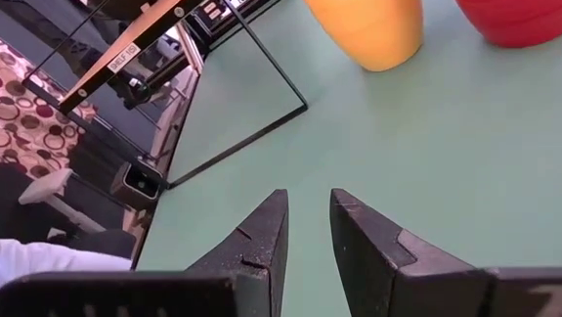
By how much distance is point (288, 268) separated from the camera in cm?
21.0

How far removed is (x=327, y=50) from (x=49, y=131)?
2.791 m

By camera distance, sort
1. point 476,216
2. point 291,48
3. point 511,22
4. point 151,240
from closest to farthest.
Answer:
point 476,216, point 511,22, point 151,240, point 291,48

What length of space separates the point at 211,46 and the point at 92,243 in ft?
3.106

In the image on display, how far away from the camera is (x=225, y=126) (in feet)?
1.350

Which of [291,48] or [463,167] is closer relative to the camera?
[463,167]

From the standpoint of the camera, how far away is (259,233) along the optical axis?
0.239 feet

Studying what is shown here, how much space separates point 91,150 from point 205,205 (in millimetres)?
2778

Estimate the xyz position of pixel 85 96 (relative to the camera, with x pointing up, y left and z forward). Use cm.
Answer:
(5.8, 18.1, 29.4)

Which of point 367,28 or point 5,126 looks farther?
point 5,126

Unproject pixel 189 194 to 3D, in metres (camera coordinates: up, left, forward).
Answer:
(-0.040, 0.103, 0.359)

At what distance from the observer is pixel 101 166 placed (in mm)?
2653

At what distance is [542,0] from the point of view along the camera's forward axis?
0.569 feet

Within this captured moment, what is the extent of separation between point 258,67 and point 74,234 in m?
1.222

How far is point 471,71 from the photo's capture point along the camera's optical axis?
0.216m

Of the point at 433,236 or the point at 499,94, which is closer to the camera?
the point at 433,236

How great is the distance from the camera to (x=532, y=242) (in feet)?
0.447

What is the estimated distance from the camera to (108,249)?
1140mm

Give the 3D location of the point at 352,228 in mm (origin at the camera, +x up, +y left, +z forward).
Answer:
(-18, -19, 84)

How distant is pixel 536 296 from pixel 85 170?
9.758 feet

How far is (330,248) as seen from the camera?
19.9 cm

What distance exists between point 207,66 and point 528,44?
22.38 inches

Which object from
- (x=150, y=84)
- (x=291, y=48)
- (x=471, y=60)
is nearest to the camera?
(x=471, y=60)
